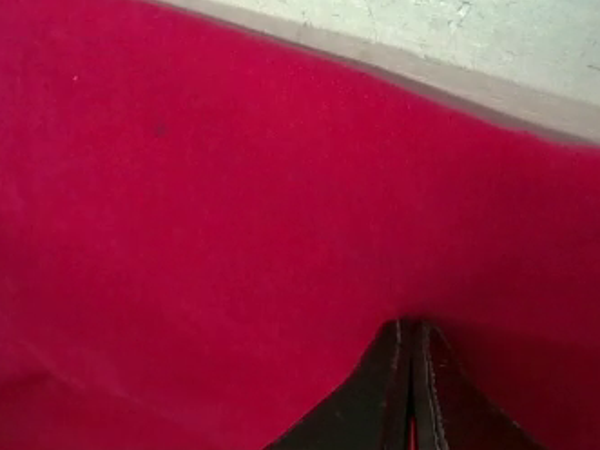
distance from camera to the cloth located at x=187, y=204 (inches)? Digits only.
7.0

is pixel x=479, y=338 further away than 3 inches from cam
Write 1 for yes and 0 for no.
1

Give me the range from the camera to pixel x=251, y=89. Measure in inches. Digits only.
6.3

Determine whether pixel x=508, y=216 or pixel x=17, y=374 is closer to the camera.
pixel x=508, y=216

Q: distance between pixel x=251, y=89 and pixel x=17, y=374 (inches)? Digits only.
4.9

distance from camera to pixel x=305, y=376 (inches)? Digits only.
6.7

